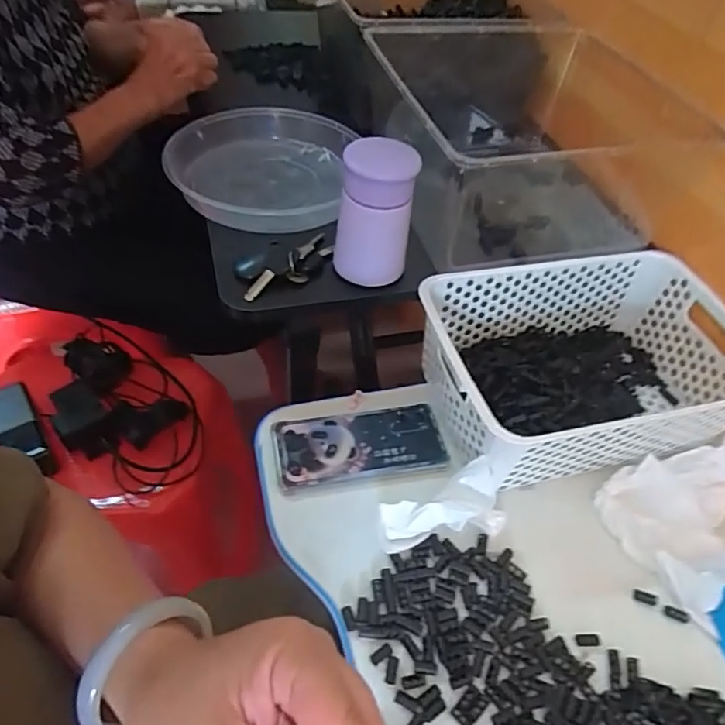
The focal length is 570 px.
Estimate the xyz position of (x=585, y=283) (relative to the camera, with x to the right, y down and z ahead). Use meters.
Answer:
(0.254, -0.090, 0.646)

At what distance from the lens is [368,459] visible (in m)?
0.550

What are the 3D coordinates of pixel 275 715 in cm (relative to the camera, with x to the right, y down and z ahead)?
(-3.4, 13.8, 22.2)

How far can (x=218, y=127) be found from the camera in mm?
760

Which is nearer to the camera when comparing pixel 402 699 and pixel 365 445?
pixel 402 699

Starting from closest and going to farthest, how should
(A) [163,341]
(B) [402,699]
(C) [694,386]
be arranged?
(B) [402,699], (C) [694,386], (A) [163,341]

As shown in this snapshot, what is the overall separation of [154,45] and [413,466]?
2.207 ft

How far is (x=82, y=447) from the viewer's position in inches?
30.35

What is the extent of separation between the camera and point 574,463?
530mm

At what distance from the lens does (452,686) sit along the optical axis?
42.8cm

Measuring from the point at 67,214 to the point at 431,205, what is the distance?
0.556 m

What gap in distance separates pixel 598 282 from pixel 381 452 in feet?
1.062

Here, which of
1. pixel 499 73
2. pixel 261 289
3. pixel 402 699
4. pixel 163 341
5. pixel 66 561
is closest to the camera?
pixel 66 561

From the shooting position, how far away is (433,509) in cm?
48.4

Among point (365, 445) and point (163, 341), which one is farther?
point (163, 341)

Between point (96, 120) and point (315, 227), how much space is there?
335 millimetres

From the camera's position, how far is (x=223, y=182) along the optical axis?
2.285ft

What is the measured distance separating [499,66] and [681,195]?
1.043ft

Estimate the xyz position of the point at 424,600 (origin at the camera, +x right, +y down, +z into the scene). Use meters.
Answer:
(0.051, 0.196, 0.468)

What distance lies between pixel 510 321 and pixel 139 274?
60.6 centimetres

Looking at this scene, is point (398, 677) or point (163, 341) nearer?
point (398, 677)

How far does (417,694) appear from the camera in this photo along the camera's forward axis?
1.387ft

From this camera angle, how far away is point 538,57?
787 millimetres
